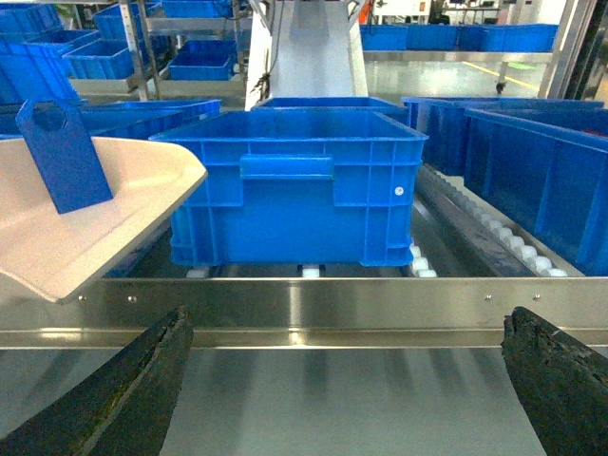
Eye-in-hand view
- How far apart sideways are the gripper tips and the tray seen at x=85, y=214, and in what direction?
- left: 21.1 cm
